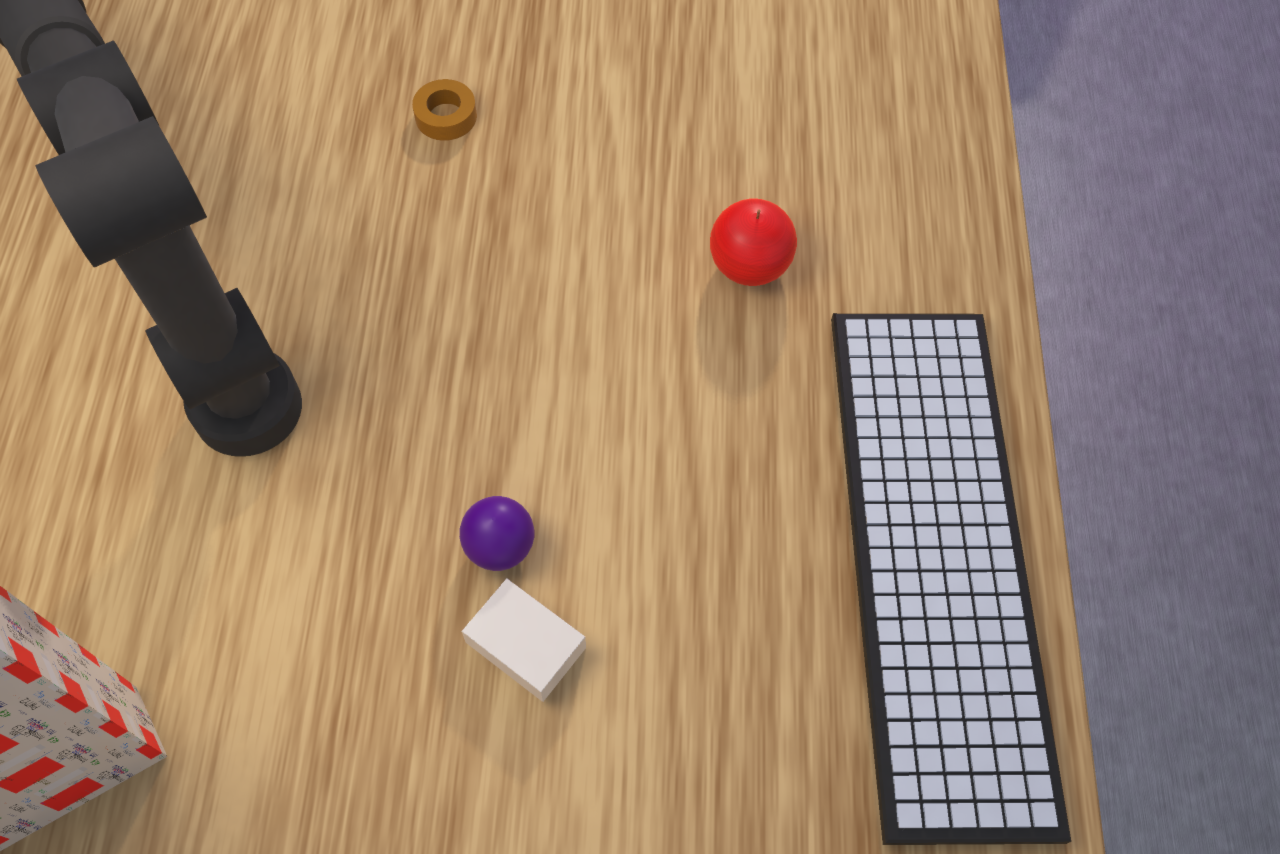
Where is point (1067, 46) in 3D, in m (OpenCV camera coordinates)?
(0.839, -0.747, 2.338)

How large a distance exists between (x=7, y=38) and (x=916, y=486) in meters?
0.780

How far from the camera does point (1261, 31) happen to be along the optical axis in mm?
2368

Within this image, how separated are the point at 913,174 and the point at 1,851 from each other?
919mm

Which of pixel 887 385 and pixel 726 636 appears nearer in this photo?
pixel 726 636

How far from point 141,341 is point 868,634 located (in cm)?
64.6

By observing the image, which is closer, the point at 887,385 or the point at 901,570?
the point at 901,570

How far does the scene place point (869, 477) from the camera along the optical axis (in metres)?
0.948

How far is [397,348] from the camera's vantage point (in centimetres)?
101.2

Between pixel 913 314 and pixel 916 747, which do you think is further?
pixel 913 314

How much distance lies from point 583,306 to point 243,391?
0.962 feet

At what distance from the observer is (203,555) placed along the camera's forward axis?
3.029 ft

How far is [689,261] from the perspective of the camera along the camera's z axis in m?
1.060

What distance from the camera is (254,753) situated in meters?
0.855

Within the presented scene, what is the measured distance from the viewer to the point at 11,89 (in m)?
1.133

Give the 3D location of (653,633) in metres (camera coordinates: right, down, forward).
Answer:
(0.010, 0.156, 0.903)

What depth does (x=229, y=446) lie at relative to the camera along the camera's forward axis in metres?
0.942
